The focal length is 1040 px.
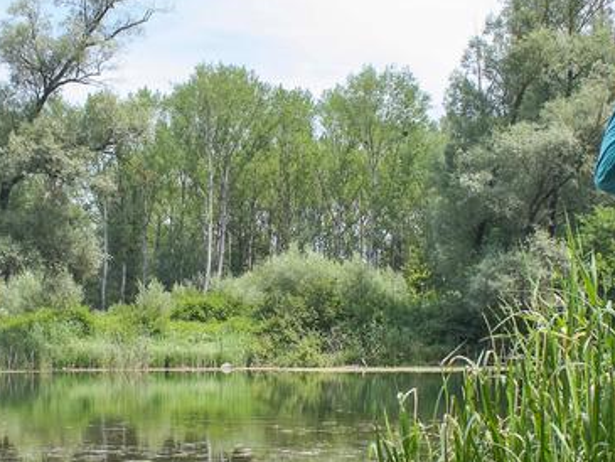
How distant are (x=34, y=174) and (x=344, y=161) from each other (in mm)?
20754

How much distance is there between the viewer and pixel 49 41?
2251 centimetres

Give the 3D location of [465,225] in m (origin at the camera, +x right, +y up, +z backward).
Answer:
(3.54, 0.13, -23.11)

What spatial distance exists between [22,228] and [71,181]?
145 cm

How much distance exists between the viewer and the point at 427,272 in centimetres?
2806

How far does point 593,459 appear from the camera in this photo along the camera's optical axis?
8.78 ft

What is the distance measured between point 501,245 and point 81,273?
30.5 feet

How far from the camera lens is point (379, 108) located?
4231 cm

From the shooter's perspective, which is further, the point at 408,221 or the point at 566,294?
the point at 408,221

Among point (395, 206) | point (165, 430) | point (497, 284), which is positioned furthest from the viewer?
point (395, 206)

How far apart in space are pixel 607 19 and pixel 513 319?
71.2 ft

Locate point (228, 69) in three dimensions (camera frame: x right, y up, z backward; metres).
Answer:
(-2.99, 6.08, -39.26)

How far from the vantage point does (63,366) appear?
67.8 ft

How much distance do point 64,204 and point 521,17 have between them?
10.9 meters

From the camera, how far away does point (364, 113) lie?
138 feet

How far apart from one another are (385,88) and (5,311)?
20.7 m

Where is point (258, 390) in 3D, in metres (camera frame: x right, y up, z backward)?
(-0.77, -2.51, -16.34)

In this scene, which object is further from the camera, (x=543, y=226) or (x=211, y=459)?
(x=543, y=226)

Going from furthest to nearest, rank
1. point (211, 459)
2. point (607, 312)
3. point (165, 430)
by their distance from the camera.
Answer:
point (165, 430) → point (211, 459) → point (607, 312)

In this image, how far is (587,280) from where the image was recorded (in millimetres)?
3045

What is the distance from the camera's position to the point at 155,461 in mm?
8414

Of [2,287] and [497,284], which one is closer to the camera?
[497,284]

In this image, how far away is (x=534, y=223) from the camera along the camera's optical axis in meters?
21.8
